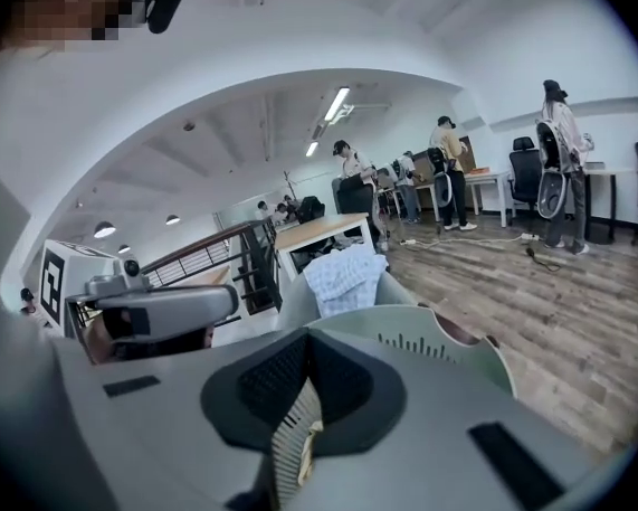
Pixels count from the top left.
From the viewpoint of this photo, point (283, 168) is 17 ft away.
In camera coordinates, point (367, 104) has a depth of 9 ft.
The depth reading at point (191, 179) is 14 ft.
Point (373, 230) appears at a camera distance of 5 ft.
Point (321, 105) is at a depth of 10 ft.
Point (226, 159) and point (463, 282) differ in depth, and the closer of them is point (463, 282).
